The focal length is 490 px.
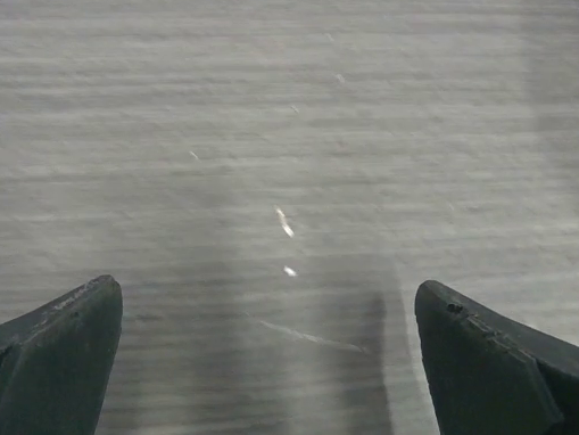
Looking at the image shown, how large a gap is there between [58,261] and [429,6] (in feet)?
0.581

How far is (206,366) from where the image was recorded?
153mm

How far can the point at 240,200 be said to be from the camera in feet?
0.565

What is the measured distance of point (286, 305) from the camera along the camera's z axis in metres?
0.163

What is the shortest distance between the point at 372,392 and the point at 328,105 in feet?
0.342

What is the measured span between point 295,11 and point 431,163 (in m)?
0.082

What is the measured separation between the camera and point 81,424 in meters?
0.115

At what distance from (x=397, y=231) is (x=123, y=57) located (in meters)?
0.121

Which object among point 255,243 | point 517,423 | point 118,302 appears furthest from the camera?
point 255,243

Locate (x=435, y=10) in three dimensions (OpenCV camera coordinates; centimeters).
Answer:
(6.1, -8.6, 20.9)

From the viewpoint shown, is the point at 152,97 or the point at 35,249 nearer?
the point at 35,249

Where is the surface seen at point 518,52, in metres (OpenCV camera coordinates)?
(0.095, -0.068, 0.208)

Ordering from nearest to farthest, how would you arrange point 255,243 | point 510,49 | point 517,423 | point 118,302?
point 517,423
point 118,302
point 255,243
point 510,49

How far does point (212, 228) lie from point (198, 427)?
64 mm

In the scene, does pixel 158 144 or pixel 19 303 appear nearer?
pixel 19 303

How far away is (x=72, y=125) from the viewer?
174mm

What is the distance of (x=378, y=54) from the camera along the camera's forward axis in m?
0.199

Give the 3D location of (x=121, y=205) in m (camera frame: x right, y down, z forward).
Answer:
(-0.058, -0.004, 0.167)

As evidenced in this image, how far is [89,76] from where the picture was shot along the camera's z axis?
181mm

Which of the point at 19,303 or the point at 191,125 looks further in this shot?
the point at 191,125

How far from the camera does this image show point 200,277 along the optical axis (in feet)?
0.532

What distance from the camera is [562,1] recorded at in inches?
8.64

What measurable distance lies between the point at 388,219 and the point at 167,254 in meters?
0.078
